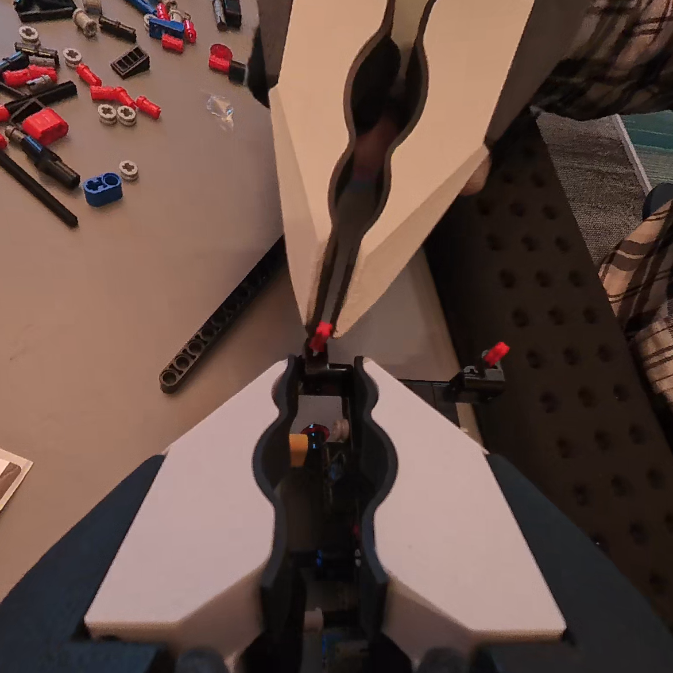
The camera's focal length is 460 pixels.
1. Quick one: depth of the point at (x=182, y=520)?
2.9 inches
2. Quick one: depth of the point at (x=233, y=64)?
10.1 inches
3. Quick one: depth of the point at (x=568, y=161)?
67.9 inches
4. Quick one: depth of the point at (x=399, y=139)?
5.3 inches
